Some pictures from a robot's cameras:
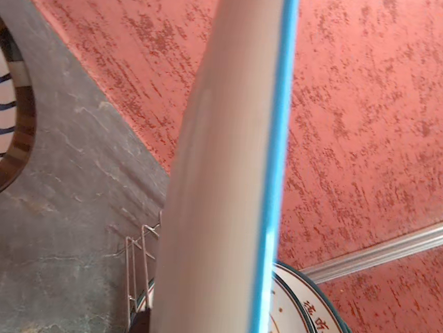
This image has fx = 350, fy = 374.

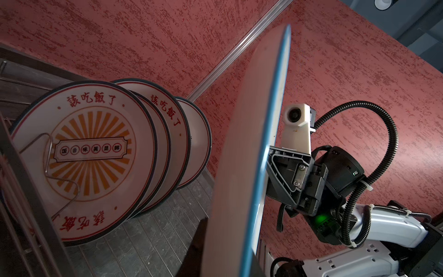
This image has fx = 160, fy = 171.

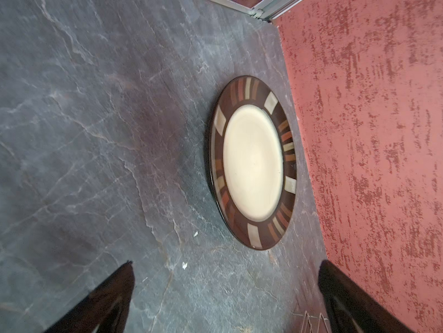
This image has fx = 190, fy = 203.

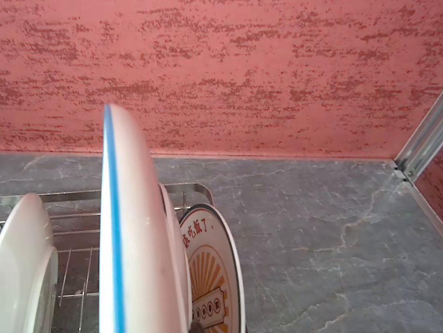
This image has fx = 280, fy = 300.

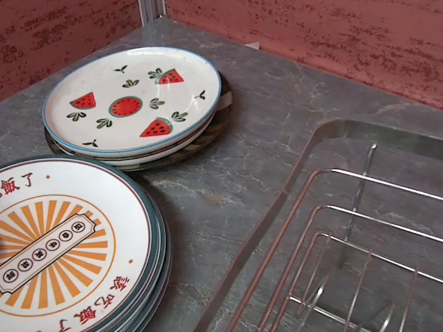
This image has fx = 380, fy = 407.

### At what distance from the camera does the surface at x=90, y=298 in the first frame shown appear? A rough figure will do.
roughly 0.34 m

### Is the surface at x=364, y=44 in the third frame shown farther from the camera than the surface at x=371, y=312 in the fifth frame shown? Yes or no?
yes

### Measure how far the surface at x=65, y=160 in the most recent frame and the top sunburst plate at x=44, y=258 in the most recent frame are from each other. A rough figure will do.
roughly 0.10 m

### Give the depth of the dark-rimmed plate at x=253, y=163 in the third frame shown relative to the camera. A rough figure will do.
roughly 0.27 m

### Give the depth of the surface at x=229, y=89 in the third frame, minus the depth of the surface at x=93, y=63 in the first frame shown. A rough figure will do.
-0.30 m

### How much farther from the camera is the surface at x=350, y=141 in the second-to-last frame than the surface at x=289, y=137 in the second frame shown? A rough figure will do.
0.36 m

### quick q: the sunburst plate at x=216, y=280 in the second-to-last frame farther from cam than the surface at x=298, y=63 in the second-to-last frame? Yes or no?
no

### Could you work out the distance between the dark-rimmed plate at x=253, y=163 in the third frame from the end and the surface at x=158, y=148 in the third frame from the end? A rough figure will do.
roughly 0.14 m

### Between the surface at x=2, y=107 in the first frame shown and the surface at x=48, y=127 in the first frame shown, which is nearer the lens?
the surface at x=2, y=107 in the first frame shown

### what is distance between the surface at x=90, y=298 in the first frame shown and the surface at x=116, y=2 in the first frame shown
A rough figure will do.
roughly 0.36 m

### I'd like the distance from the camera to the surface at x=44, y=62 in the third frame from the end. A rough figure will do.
roughly 0.12 m

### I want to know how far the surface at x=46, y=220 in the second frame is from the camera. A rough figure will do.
roughly 0.12 m

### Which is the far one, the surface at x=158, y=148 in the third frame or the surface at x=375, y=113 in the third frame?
the surface at x=375, y=113 in the third frame

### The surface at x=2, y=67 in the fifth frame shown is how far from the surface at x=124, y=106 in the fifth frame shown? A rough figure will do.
roughly 0.27 m

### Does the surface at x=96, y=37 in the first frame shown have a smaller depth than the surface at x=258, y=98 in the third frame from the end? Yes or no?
no

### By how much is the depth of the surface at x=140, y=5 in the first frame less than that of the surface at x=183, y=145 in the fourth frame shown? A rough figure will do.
0.09 m

